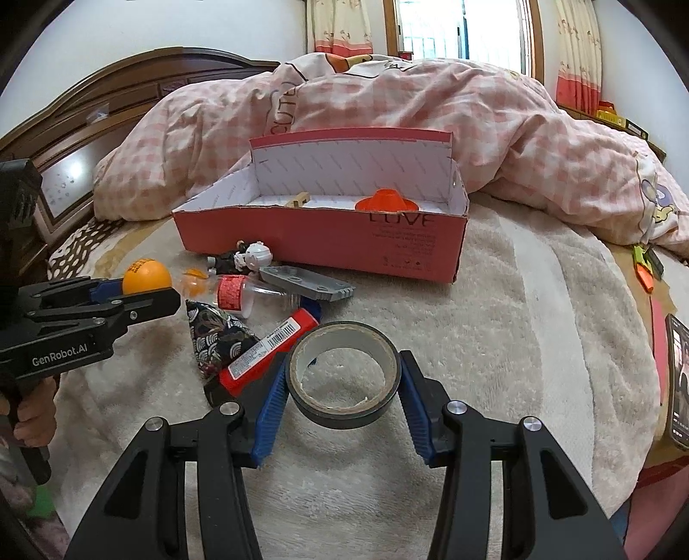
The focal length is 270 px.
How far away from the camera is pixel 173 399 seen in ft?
0.45

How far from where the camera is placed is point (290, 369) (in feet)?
0.34

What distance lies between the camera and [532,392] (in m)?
0.12

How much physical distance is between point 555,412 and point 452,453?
0.11 metres

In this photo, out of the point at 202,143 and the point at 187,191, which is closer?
the point at 202,143

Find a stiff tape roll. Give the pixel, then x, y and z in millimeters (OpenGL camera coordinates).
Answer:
(343, 375), at (0, -50, -150)

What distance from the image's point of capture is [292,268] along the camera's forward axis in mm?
210

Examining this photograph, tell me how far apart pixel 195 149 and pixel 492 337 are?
475mm

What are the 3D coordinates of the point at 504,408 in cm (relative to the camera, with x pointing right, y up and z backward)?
(8.9, -6.7, -11.8)

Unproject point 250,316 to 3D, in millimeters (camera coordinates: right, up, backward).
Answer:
(-71, -20, -189)

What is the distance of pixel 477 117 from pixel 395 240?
22.0 cm

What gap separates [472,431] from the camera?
0.203ft

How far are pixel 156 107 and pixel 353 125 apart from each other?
1.422 feet

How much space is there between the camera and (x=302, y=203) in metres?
0.31

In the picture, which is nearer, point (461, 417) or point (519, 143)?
point (461, 417)

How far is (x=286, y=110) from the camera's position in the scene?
32.9 cm

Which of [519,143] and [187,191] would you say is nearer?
[519,143]

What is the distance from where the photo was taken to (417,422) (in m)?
0.08
